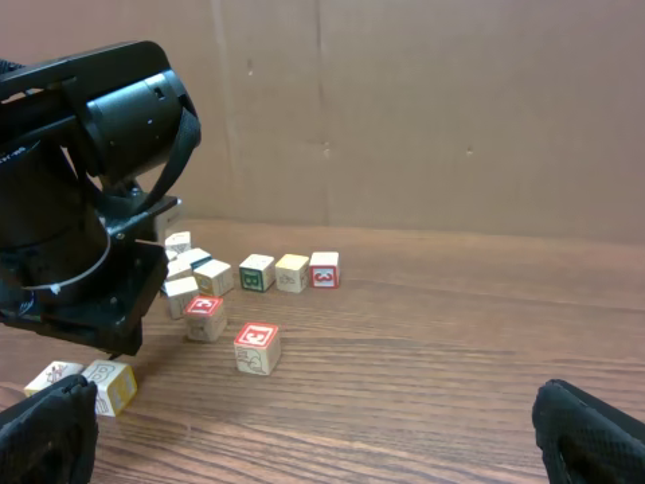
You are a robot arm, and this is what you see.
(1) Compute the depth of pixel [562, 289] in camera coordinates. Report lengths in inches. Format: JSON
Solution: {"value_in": 18.3}
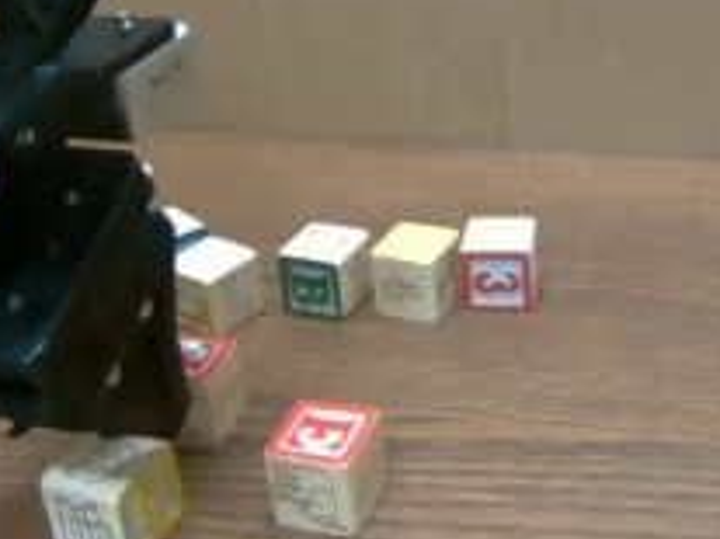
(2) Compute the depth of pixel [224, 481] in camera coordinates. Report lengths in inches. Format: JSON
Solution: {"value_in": 16.3}
